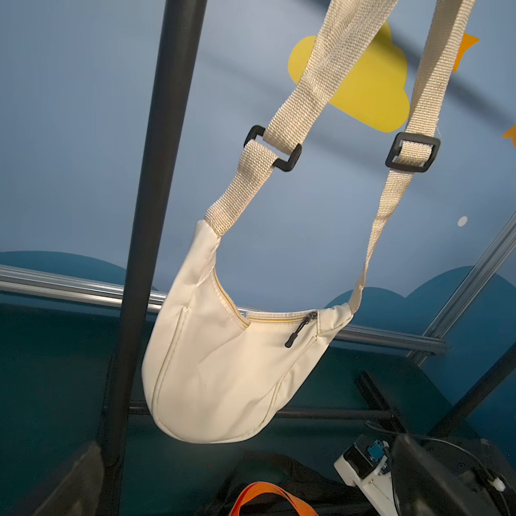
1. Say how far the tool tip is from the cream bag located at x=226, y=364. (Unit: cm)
approx. 20.8 centimetres
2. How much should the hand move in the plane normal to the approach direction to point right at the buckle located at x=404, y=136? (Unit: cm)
11.9 centimetres right and 7.9 centimetres up
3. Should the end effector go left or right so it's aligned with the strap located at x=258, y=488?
right
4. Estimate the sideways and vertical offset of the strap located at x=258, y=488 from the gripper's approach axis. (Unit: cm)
1.6 centimetres right and 30.9 centimetres down
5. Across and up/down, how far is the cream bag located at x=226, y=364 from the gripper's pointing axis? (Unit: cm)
2.0 centimetres left and 12.2 centimetres down
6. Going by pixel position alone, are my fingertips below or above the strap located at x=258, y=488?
above
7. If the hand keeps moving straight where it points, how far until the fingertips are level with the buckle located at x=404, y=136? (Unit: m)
approx. 0.175 metres
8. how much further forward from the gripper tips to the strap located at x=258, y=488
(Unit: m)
approx. 0.158 metres
